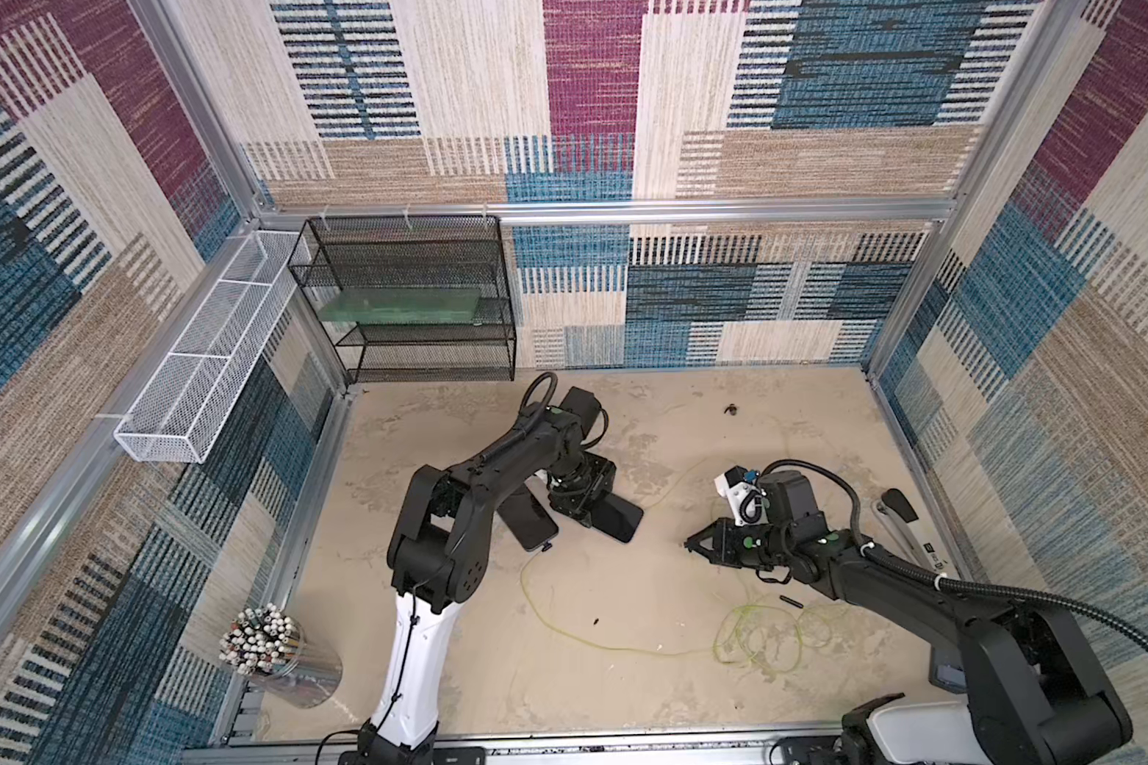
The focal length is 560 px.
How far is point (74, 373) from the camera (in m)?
0.622
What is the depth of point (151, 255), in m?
0.737
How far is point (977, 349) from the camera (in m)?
0.947
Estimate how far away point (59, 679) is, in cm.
59.8
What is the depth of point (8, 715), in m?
0.544
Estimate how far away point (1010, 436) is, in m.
0.880
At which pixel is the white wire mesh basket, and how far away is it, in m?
(185, 400), 0.731 m
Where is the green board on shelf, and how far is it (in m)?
(337, 306), 1.048 m
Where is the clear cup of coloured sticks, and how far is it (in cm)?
(265, 644), 68.4 cm
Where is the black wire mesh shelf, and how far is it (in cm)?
(411, 298), 107.8 cm
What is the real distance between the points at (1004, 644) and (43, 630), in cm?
91.0
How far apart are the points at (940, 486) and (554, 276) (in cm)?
84.0
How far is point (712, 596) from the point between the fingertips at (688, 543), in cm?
10.9
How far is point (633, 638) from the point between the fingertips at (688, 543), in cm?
17.1
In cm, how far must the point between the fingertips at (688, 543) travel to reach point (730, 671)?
19.7
